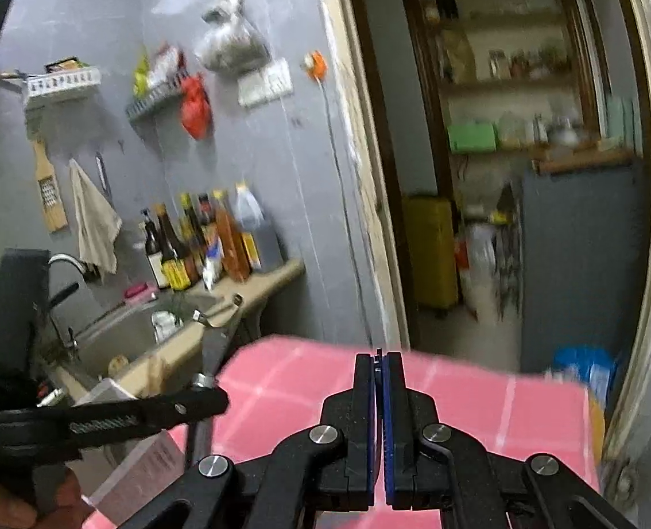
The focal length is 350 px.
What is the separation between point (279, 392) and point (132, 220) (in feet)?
3.01

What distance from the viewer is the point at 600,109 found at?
1235 mm

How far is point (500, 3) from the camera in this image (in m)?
1.38

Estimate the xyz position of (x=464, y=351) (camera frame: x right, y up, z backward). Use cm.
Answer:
(65.6, -41.9, -155.4)

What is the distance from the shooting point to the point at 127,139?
40.43 inches

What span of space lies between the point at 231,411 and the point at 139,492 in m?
0.22

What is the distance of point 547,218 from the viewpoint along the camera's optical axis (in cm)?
92.8

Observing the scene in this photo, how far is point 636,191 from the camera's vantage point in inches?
29.62

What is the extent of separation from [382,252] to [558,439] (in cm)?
65.0

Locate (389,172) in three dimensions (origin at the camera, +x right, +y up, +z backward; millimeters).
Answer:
(162, 239, -881)

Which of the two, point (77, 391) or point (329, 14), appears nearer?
point (77, 391)

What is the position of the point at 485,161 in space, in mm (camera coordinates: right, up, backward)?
(906, 602, -1821)

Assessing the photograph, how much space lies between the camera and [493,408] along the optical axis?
13.86 inches

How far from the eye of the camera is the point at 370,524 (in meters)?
0.27

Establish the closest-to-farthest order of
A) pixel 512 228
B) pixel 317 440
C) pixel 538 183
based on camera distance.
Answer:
pixel 317 440 < pixel 538 183 < pixel 512 228

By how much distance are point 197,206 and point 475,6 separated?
179.1 centimetres

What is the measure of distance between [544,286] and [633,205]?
41.8cm

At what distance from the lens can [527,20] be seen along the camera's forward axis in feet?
4.39

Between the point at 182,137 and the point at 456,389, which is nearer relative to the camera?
the point at 456,389

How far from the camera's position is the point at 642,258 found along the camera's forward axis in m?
0.60

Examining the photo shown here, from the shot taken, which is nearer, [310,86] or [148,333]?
[310,86]

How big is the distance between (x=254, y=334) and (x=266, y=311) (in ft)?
0.45

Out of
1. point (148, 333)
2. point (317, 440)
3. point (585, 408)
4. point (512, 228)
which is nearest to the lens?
point (317, 440)
